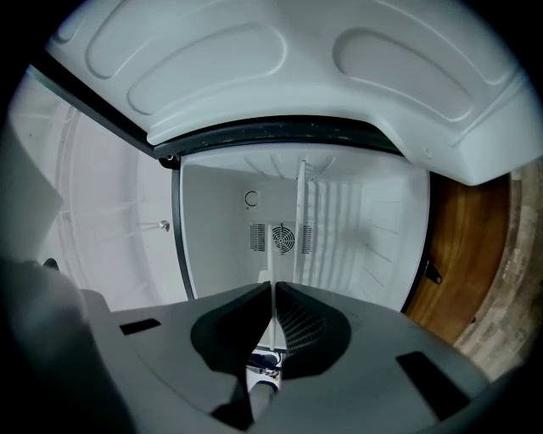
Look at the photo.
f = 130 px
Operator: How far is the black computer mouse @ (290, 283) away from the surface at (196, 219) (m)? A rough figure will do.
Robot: I can't answer that: there isn't a black computer mouse in the photo.
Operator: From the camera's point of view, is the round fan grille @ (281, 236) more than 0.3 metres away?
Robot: Yep
